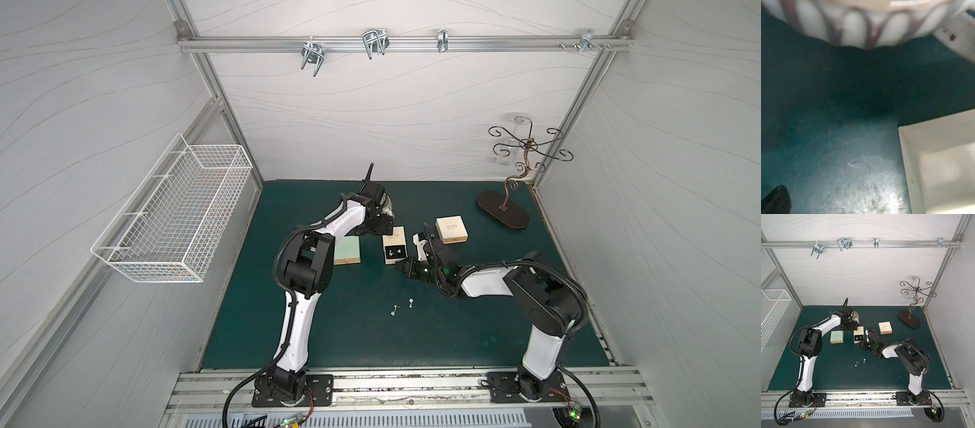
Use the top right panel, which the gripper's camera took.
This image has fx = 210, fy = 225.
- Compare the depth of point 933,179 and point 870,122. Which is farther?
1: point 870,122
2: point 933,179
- 1: point 870,122
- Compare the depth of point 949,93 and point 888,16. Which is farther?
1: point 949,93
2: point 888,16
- 1: point 949,93
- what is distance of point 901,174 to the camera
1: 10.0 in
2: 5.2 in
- 2: 5.2 in
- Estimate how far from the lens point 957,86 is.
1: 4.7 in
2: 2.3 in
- 1: 4.7 in
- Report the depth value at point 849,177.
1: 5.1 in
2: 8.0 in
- 1: 5.1 in
